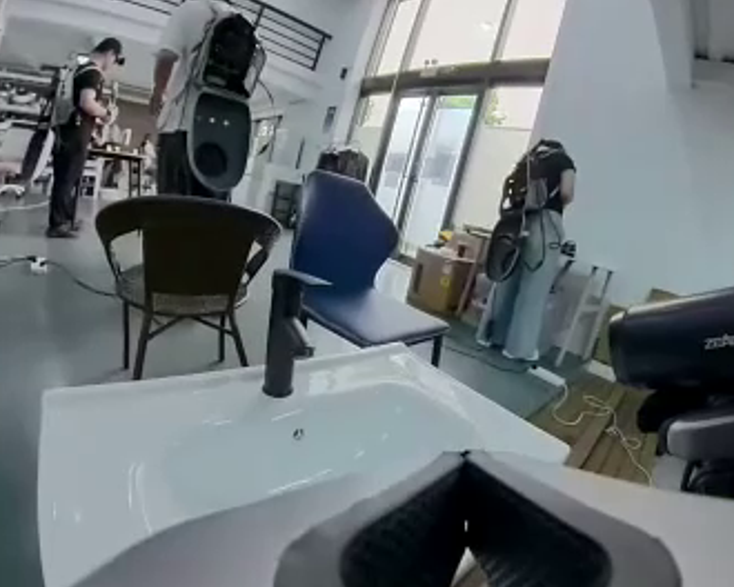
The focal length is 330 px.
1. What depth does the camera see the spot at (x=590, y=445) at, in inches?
50.8
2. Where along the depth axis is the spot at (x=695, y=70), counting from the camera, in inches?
57.0
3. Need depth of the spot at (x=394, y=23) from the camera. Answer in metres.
4.624
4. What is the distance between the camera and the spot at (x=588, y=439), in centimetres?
134.2
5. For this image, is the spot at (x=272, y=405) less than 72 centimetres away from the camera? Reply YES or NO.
YES
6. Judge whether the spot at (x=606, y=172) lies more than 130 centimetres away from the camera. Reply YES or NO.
YES
